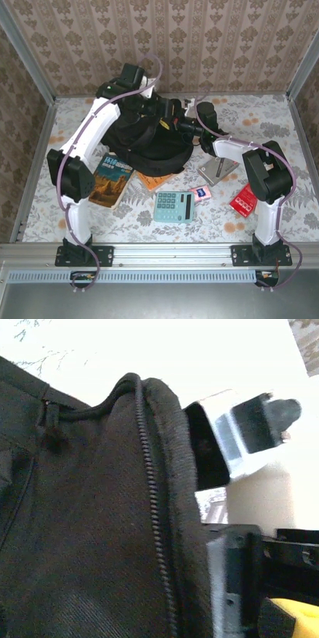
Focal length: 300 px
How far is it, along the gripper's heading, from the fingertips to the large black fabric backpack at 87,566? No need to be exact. Projected onto the approach axis, the distance from the fingertips to the large black fabric backpack at 87,566 comes to 0.02 m.
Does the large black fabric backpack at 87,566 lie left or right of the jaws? For alignment with the large black fabric backpack at 87,566, the direction of travel is left.
